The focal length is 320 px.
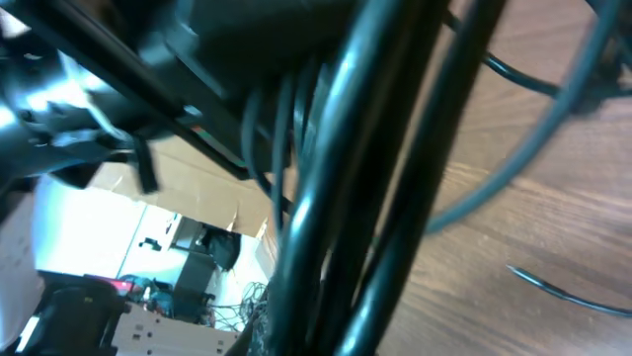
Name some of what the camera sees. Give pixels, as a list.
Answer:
- cables (347, 198)

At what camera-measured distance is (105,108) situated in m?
0.102

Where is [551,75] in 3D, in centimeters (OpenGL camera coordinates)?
(30.4, 12.8, -40.5)

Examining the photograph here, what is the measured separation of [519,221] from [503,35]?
300mm

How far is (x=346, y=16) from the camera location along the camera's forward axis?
8.0 centimetres

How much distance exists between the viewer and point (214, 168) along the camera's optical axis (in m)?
0.959

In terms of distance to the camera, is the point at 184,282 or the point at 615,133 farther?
the point at 184,282

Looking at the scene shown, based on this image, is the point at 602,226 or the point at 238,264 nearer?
the point at 602,226

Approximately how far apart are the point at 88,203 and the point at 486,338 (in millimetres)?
3789

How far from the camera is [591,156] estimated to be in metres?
0.337

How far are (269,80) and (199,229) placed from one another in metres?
3.768

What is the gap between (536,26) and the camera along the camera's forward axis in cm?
44.8

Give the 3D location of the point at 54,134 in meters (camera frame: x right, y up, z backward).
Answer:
(-0.096, 0.015, -0.117)

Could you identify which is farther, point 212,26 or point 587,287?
point 587,287

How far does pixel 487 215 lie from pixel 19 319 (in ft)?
1.684

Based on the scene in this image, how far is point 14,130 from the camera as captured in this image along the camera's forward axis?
116 mm

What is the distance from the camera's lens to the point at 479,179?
0.439m

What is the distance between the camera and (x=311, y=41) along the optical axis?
83 mm
